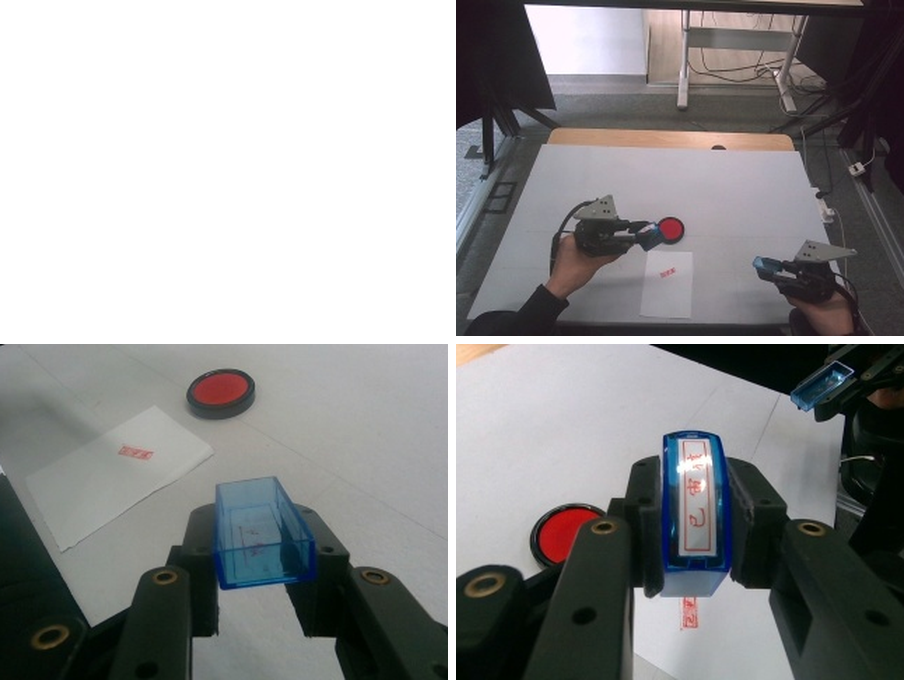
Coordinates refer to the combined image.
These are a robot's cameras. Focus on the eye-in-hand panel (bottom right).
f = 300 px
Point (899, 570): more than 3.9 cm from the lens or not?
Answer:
Yes
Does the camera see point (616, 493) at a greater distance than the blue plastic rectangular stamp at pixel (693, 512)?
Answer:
Yes
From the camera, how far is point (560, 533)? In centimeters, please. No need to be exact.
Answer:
Somewhere near 24 cm.
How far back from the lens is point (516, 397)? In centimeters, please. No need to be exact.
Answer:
It's roughly 36 cm from the lens.
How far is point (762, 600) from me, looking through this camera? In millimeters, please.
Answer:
The depth is 253 mm.
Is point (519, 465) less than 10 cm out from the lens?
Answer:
No
